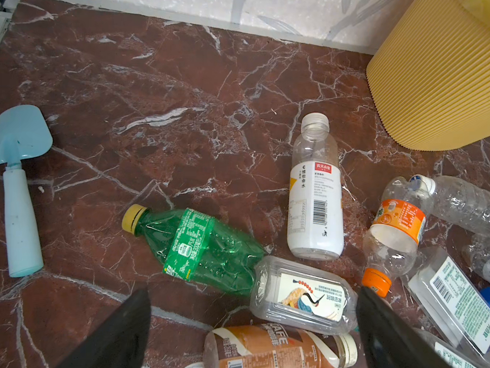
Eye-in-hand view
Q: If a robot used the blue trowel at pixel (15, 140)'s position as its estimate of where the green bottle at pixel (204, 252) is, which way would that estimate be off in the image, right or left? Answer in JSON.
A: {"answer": "left"}
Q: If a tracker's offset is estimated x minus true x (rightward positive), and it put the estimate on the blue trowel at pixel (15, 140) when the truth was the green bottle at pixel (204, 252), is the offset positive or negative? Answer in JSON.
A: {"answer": "negative"}
